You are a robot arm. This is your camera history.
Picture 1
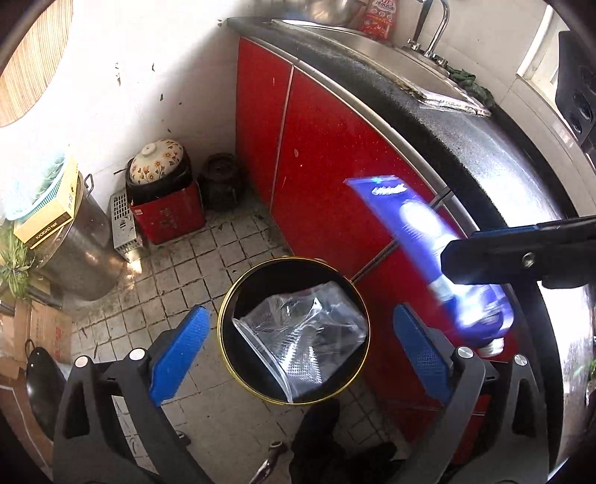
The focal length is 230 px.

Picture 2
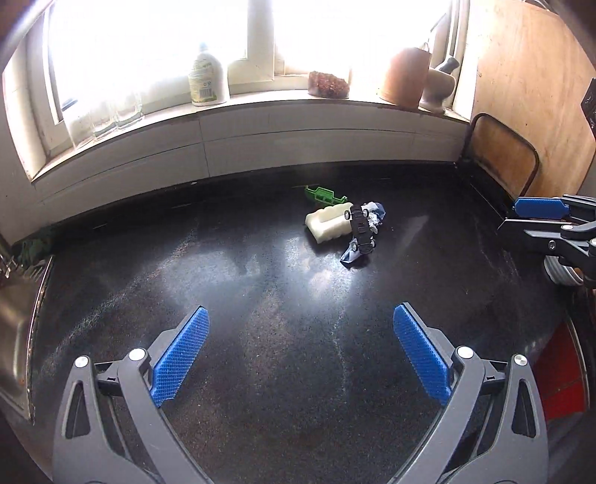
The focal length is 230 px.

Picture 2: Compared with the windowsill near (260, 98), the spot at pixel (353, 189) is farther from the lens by 12.3 cm.
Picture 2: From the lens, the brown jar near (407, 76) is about 32.8 cm away.
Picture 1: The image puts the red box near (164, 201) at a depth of 68.3 cm.
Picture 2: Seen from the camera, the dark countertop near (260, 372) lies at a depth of 22.4 cm.
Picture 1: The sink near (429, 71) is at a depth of 41.5 cm.
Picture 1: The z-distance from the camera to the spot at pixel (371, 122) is 28.4 cm.
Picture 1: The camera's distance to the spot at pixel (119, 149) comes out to 63.7 cm.
